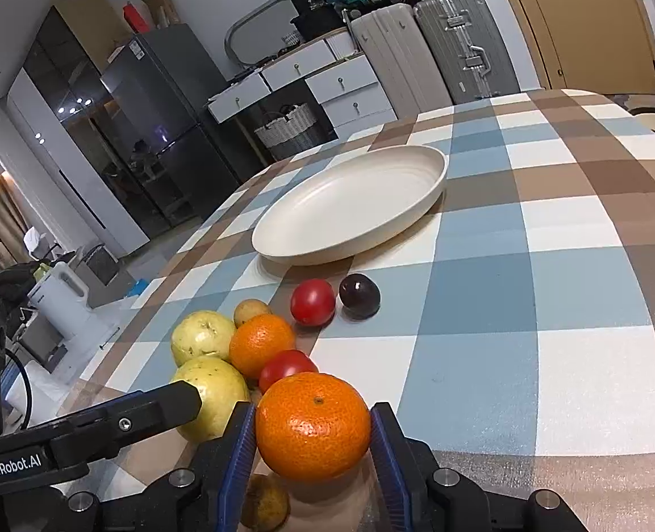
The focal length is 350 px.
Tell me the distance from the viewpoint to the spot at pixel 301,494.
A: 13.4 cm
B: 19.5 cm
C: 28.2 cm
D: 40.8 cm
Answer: A
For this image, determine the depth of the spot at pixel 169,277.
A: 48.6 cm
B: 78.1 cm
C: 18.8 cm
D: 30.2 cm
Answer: A
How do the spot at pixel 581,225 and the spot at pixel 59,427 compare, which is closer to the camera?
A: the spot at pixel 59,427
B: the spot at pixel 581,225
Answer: A
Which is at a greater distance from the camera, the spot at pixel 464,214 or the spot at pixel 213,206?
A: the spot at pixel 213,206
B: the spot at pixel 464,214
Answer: A
